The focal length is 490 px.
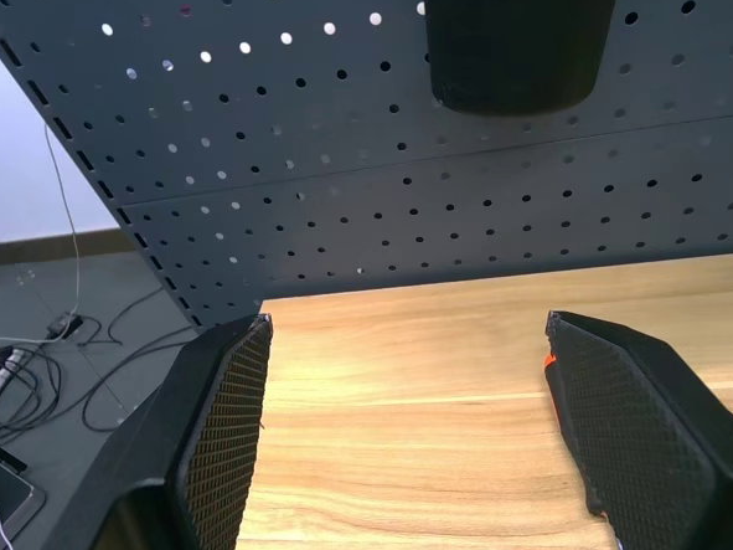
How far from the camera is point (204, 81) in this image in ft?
0.959

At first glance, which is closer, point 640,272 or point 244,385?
point 244,385

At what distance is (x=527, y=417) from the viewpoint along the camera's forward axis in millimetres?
277

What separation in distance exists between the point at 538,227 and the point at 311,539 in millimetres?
242

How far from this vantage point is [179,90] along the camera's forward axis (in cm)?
29.9

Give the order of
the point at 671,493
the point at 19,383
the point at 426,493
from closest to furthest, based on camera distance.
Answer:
the point at 671,493
the point at 426,493
the point at 19,383

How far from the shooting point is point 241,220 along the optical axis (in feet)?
1.221

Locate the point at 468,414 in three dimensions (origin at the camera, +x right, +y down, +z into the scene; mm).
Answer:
(60, 82, 288)

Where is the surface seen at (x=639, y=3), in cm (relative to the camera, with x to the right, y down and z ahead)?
(13.2, -13.1, 23.4)

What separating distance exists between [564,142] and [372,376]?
18.9 cm

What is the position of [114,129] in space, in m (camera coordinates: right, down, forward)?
(-0.167, -0.097, 0.327)

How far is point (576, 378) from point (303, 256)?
312 mm

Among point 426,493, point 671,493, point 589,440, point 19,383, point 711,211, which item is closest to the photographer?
point 671,493

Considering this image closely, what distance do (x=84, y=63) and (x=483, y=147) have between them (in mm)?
245

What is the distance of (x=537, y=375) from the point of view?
296 mm

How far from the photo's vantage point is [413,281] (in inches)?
15.30

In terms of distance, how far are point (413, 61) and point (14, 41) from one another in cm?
23.8

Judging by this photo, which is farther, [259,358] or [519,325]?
[519,325]

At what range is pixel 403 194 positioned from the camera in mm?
333

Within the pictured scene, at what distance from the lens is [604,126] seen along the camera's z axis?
0.927 ft

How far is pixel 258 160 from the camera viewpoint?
0.329 m

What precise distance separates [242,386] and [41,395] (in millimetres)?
1653
